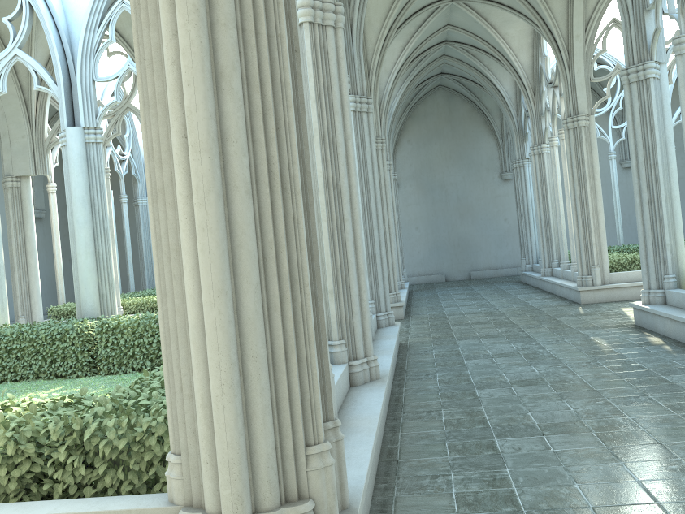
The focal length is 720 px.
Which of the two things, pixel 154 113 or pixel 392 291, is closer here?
pixel 154 113

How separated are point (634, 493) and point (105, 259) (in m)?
9.66

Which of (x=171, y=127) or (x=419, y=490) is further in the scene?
(x=419, y=490)

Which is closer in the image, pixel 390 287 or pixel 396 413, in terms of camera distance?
pixel 396 413

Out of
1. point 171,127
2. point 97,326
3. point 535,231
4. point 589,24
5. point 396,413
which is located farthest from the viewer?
point 535,231

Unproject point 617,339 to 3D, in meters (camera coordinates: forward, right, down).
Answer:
(10.28, 3.92, 1.18)

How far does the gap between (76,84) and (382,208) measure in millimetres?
6912

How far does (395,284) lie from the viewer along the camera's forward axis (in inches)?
638

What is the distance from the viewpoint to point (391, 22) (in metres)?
15.5

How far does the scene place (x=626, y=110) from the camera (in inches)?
441

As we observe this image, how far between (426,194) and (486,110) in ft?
13.1

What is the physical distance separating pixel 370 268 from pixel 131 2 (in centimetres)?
838

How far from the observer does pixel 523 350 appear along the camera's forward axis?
10141mm

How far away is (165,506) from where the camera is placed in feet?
10.7

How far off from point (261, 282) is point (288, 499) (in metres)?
0.95

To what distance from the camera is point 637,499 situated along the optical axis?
14.2 ft

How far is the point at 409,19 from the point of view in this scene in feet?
56.3

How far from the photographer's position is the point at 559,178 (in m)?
18.7

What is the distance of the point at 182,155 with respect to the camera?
3.06m

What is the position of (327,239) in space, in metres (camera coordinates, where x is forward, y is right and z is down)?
(6.77, -0.14, -0.16)

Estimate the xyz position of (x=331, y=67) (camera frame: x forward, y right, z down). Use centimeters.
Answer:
(692, -11, -183)

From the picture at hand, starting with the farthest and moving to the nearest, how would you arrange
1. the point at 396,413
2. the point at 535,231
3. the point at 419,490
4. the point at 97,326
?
the point at 535,231, the point at 97,326, the point at 396,413, the point at 419,490

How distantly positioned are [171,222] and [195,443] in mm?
976
